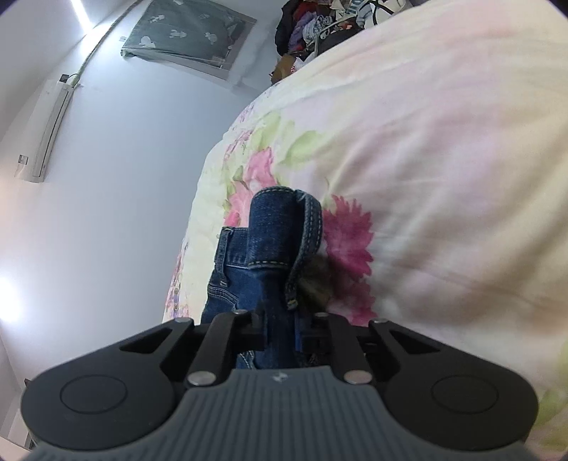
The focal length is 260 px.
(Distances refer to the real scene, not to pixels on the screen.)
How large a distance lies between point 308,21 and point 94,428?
2.48 meters

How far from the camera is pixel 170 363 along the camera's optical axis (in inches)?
2.54

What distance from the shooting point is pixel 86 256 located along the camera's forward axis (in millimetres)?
1785

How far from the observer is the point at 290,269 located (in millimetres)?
123

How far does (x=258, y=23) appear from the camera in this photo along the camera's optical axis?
1.99 m

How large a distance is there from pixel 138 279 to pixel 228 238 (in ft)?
6.85

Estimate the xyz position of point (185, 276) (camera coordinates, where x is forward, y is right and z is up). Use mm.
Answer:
(739, -275, -112)

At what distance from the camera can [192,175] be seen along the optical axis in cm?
203.9

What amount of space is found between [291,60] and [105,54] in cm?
167.1

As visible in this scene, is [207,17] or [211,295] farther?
[207,17]

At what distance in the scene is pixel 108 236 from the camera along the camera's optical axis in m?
1.84

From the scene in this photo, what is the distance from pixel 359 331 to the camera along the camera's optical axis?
0.280 ft

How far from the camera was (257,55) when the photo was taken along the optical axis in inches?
81.18

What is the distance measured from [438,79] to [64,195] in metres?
2.44

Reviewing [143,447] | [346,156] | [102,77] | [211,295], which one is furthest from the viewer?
[102,77]

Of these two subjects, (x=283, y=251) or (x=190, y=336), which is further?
(x=283, y=251)

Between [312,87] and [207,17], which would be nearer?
[312,87]

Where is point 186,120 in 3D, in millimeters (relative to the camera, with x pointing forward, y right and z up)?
(1954, -773, 975)

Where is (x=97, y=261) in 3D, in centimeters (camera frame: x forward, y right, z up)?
(182.8, -150.9, -19.3)

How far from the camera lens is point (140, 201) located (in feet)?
6.27

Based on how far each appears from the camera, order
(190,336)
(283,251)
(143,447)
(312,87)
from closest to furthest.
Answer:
(143,447)
(190,336)
(283,251)
(312,87)

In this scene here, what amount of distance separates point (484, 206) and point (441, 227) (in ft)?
0.07

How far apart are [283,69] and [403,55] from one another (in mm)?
1994
